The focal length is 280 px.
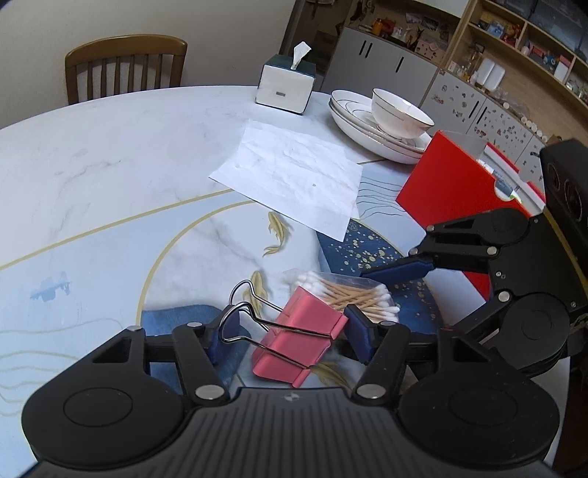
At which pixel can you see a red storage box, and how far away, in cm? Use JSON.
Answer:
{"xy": [452, 188], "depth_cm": 26.7}

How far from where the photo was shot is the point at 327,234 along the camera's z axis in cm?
25.4

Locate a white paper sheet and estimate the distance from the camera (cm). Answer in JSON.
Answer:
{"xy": [294, 177], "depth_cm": 29.5}

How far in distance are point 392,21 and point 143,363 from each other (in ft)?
9.579

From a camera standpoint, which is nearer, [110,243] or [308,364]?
[308,364]

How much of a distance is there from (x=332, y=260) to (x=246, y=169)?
0.429ft

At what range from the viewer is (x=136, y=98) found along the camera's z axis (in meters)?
0.345

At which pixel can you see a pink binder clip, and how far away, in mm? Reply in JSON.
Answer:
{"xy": [300, 336], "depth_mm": 140}

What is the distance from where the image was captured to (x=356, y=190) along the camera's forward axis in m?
0.317

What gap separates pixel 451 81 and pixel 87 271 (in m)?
2.189

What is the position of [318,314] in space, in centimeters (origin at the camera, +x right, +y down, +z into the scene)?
(1.4, 3.6, 14.1)

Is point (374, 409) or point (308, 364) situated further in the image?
point (308, 364)

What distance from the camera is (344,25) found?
6.261 feet

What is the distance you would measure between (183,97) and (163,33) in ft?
2.326

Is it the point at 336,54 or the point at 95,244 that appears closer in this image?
the point at 95,244

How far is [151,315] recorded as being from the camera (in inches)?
6.16

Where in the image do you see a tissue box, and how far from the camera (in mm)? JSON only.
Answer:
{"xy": [285, 86], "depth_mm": 400}

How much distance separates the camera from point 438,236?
191 millimetres

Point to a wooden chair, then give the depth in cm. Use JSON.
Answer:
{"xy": [125, 47], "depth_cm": 63.7}

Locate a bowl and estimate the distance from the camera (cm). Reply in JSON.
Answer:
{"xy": [386, 121], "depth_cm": 37.8}

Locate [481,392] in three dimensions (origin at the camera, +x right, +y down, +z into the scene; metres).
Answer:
(0.047, 0.036, 0.049)

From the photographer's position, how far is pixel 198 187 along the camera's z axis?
0.246m

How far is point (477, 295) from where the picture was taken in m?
0.264
